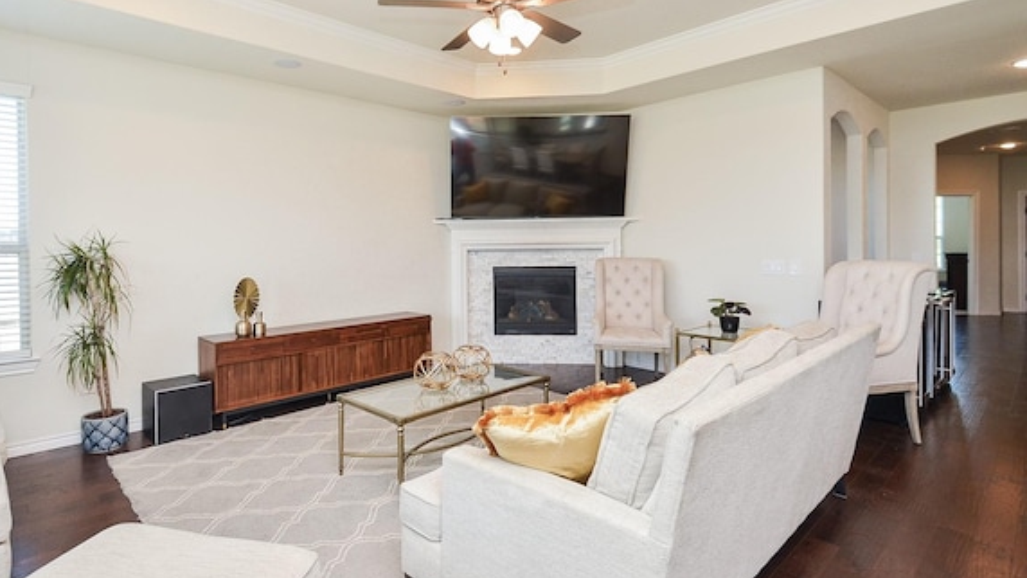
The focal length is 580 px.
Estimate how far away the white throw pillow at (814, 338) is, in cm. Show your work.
Endpoints: (796, 347), (834, 329)
Real size ≈ 19.5 cm
Apparent size = sqrt((834 - 796)^2 + (347 - 329)^2) = 42 px
Depth = focal length * real size / apparent size = 580 * 19.5 / 42 = 269.3 cm
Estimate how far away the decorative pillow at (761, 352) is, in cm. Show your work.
Endpoints: (731, 364), (795, 337)
Real size ≈ 27.0 cm
Apparent size = sqrt((795 - 731)^2 + (364 - 337)^2) = 69 px
Depth = focal length * real size / apparent size = 580 * 27.0 / 69 = 227.0 cm
